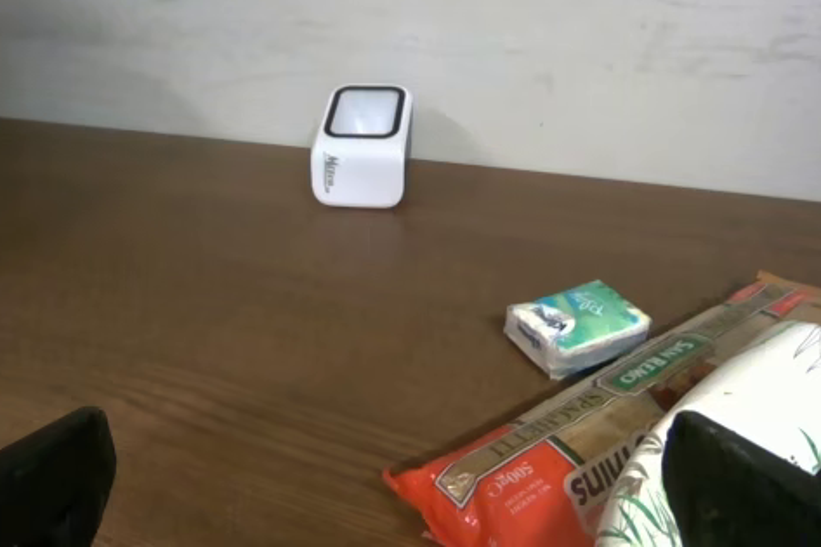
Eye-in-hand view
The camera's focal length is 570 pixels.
Input: Determine the axial distance between the fingertips and the small tissue pack. (in centimeters)
Output: 21.5 centimeters
Input: How much left-right adjustment before the fingers are lined up with the small tissue pack? (in centimeters)
Output: Right: 11.8 centimeters
